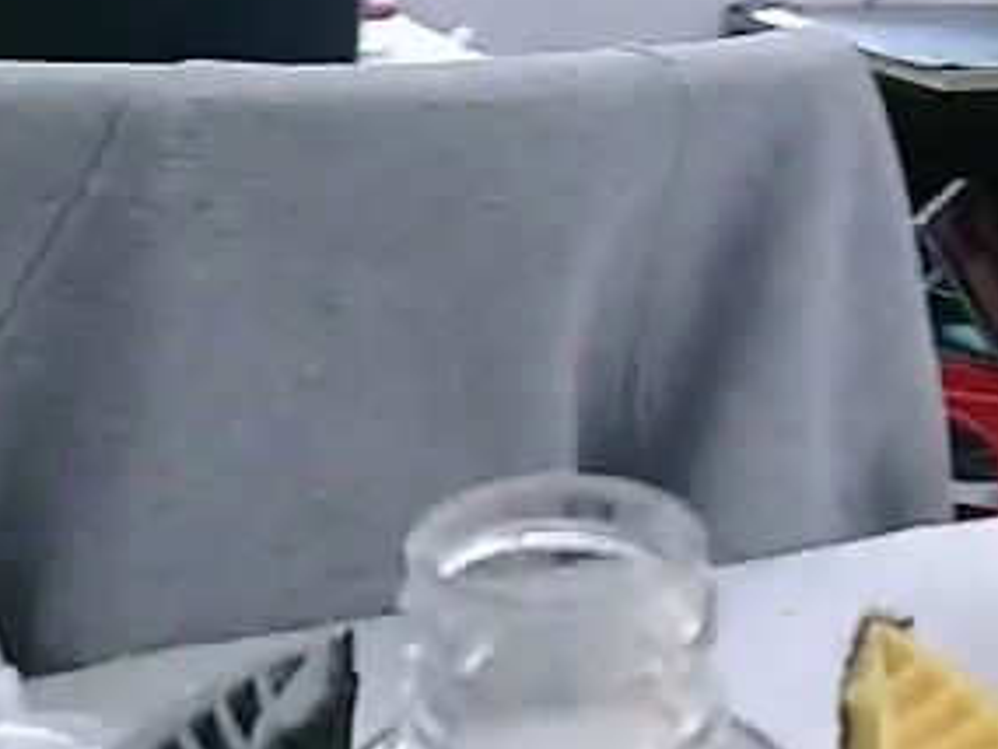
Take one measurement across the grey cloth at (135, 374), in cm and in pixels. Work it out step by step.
Physical span ≈ 18.9 cm
Opposite edges: (85, 69), (180, 642)
Span in pixels = √((180 − 85)² + (642 − 69)²) = 581 px
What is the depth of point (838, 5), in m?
2.423
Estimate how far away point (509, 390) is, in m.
0.535
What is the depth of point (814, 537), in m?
0.610
